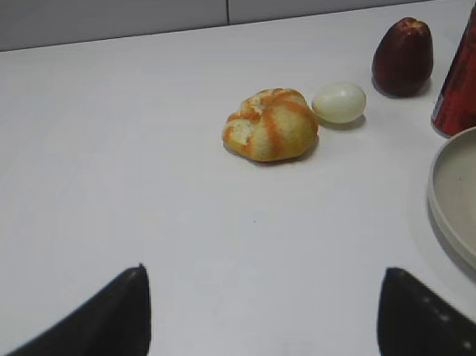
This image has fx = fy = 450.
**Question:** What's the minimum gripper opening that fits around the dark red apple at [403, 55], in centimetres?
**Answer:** approximately 6.6 centimetres

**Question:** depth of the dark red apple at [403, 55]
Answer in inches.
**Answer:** approximately 20.4 inches

